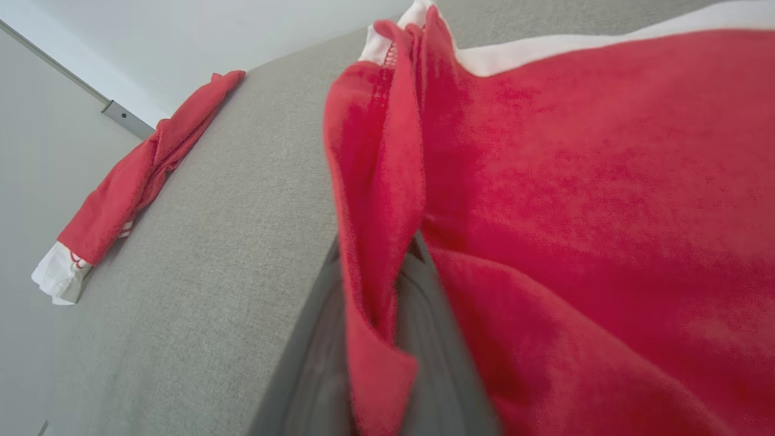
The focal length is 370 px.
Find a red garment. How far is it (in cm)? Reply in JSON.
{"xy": [128, 189], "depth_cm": 40.1}
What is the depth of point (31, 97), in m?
0.822
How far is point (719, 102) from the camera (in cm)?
13.9
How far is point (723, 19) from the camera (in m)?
0.154
